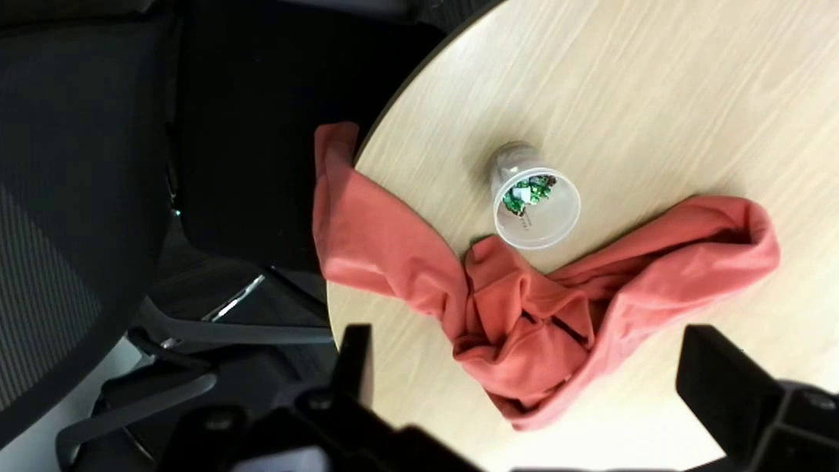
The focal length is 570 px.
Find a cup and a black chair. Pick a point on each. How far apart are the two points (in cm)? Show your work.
Cup: pixel (549, 221), depth ≈ 66.3 cm
Black chair: pixel (73, 202), depth ≈ 65.9 cm
Gap across the image ≈ 55.2 cm
Depth gap = 66.3 − 65.9 = 0.4 cm
Distance = √(gap across the image² + depth gap²) = √(55.2² + 0.4²) = 55.2 cm
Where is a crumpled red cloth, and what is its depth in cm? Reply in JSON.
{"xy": [506, 345], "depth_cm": 71.4}
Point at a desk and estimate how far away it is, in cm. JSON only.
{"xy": [676, 116], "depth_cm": 67.7}
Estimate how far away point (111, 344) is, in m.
0.790
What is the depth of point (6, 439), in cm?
65.5
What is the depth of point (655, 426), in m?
1.011
